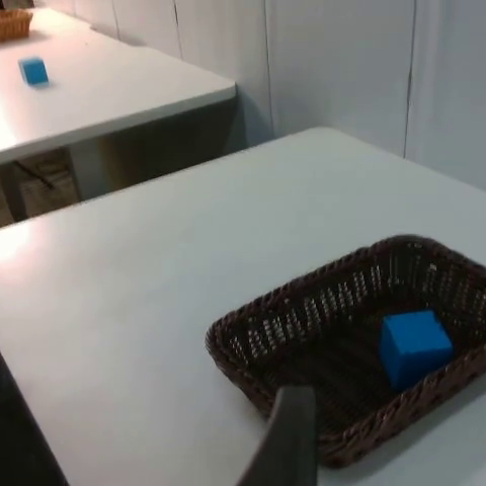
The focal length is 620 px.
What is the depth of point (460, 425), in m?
0.559
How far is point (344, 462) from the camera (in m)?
0.501
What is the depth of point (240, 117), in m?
1.445
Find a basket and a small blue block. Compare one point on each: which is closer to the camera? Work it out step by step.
Basket: pixel (308, 333), depth ~ 64.8 cm
Small blue block: pixel (415, 348), depth ~ 55.1 cm
Depths: 55.1 < 64.8
Answer: small blue block
